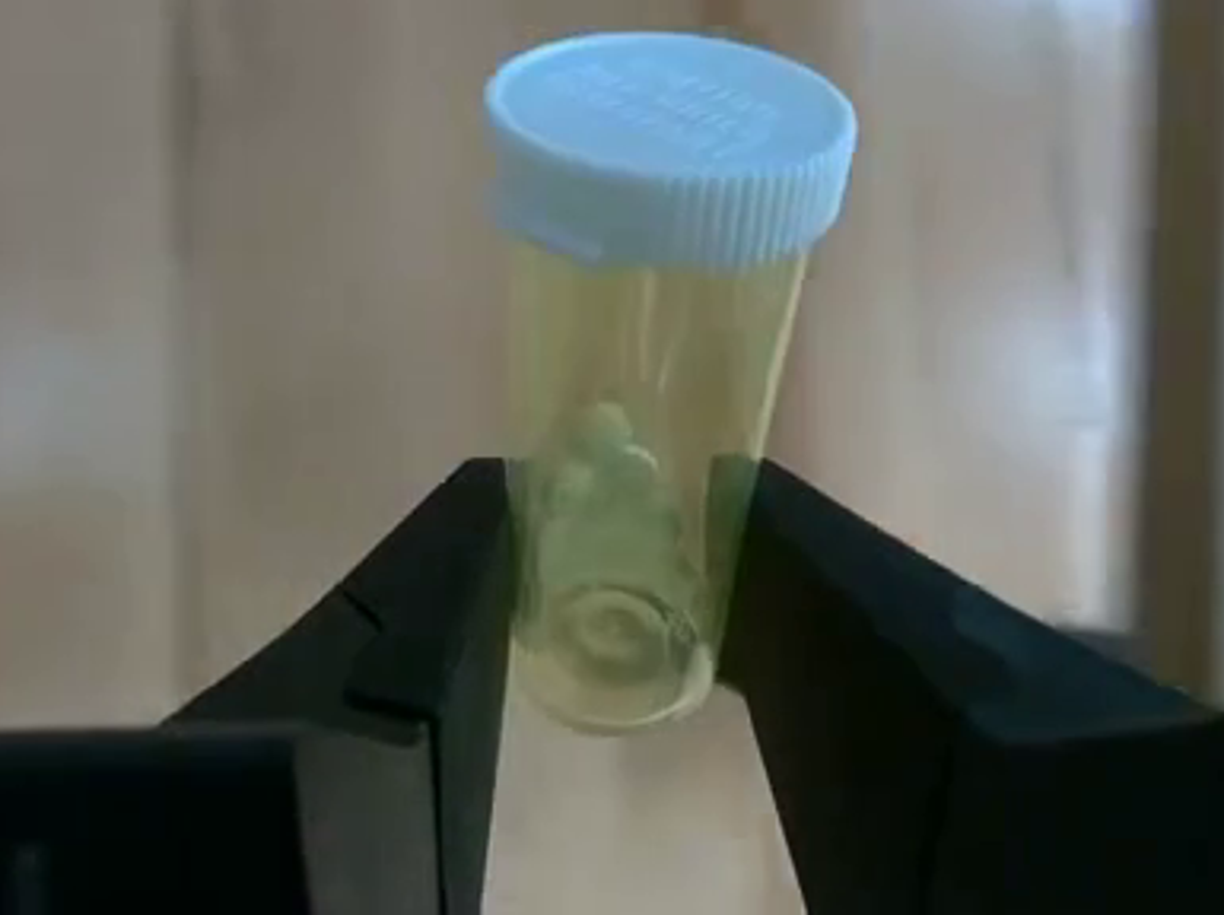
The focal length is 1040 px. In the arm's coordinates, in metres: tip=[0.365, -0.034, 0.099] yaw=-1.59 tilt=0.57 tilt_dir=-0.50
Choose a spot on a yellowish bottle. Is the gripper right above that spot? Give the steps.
Yellowish bottle: at (678, 138)
Where the gripper would land: (443, 495)
Offset right in the image ~ -0.013 m, after correcting for the viewing angle (in raw pixels, the point is right of the landing spot)
Offset up in the image ~ 0.025 m
Image right, in the arm's axes = (cos(yaw), sin(yaw)) = (cos(-1.59), sin(-1.59)) = (-0.019, -1.000)
Image up, in the arm's axes = (-sin(yaw), cos(yaw)) = (1.000, -0.019)
Move = offset right * image right + offset up * image up = -0.013 * (-0.019, -1.000) + 0.025 * (1.000, -0.019) = (0.025, 0.013) m
New position = tip + move = (0.365, -0.034) + (0.025, 0.013) = (0.390, -0.021) m
Length of the move = sqrt(0.025**2 + 0.013**2) = 0.028 m
Lined up (within 0.02 m)? 0.028 >= 0.02, so no
